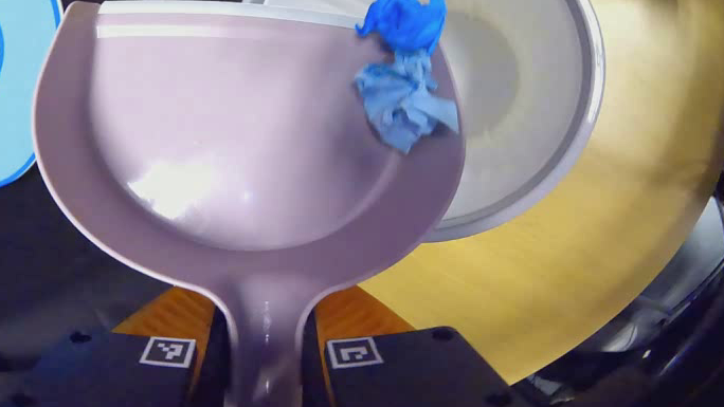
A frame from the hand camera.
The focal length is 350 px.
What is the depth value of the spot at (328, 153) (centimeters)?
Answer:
15.1 centimeters
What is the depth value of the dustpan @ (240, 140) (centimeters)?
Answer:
13.8 centimeters
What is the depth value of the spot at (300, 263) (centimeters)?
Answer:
13.3 centimeters
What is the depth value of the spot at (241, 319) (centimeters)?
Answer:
10.8 centimeters
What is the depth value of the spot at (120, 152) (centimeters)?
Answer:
11.9 centimeters
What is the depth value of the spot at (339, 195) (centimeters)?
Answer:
15.3 centimeters
